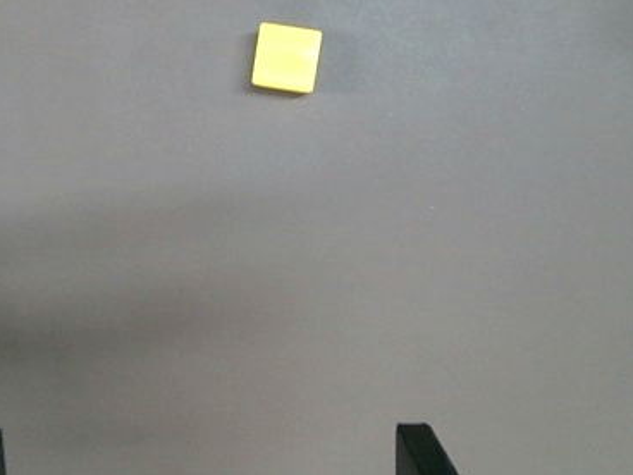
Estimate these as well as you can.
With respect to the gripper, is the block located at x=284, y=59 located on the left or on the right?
right
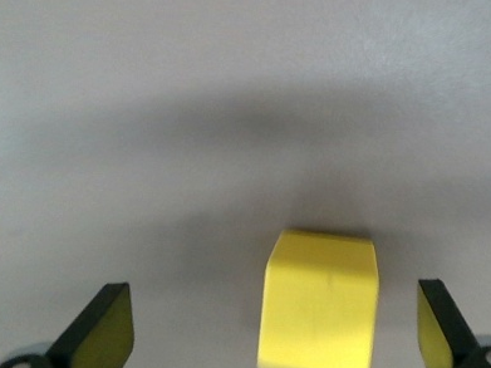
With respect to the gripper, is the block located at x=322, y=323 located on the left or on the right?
right
